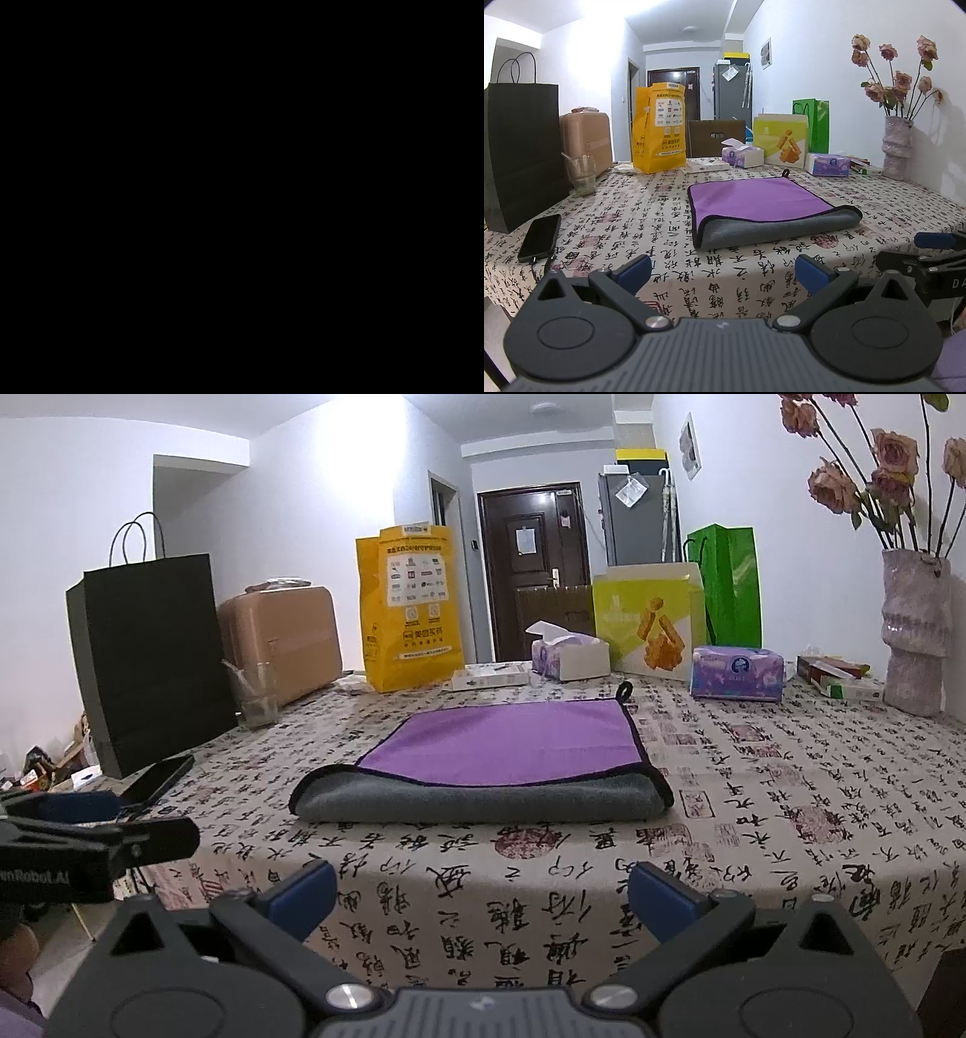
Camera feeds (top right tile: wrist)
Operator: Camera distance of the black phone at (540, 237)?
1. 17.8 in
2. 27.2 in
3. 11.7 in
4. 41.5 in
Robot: 3
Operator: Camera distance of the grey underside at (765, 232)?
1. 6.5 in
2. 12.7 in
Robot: 2
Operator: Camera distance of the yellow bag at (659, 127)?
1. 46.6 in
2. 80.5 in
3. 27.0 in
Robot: 3
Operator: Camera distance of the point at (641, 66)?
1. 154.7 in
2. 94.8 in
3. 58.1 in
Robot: 1
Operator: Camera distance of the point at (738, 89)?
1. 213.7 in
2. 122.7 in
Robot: 2
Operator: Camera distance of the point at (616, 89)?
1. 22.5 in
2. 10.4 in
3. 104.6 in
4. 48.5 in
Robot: 3
